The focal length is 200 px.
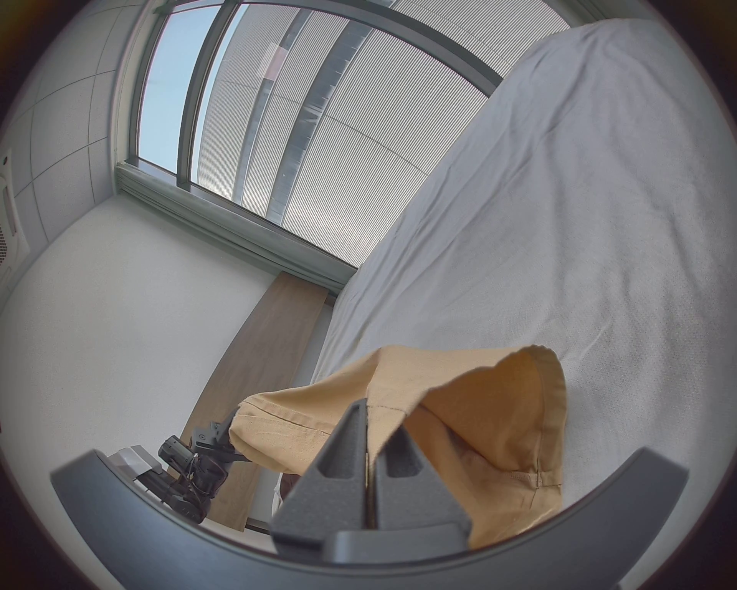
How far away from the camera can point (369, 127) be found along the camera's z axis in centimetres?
86.5

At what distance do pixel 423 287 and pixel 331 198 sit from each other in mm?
997

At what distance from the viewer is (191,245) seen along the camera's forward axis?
3.923 feet

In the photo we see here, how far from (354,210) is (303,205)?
1.124 feet

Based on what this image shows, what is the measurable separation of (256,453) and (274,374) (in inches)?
33.13

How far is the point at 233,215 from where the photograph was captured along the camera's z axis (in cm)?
113.7

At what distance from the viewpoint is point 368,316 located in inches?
25.34

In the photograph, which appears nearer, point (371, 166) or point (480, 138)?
point (480, 138)

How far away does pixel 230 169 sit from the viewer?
1063mm

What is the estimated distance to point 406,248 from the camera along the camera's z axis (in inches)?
25.08

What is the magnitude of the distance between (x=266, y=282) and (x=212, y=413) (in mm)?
932

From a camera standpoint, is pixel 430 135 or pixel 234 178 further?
pixel 234 178

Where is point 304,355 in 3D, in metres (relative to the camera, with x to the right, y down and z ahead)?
(-0.372, 0.354, 1.117)

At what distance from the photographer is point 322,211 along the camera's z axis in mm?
1214

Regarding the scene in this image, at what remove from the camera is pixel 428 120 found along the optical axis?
799 millimetres

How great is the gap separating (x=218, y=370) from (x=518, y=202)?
1.259m

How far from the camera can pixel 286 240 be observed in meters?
1.249

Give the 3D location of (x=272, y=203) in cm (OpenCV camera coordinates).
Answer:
(-65.4, -63.2, 121.3)

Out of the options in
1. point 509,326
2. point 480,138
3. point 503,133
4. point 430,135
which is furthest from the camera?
point 430,135

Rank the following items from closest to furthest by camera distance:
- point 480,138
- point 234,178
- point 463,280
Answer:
point 463,280 → point 480,138 → point 234,178

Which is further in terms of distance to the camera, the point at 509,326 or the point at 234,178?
the point at 234,178

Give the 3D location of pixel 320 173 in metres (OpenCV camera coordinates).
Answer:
(-0.282, -0.728, 1.058)

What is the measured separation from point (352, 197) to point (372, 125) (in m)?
0.427
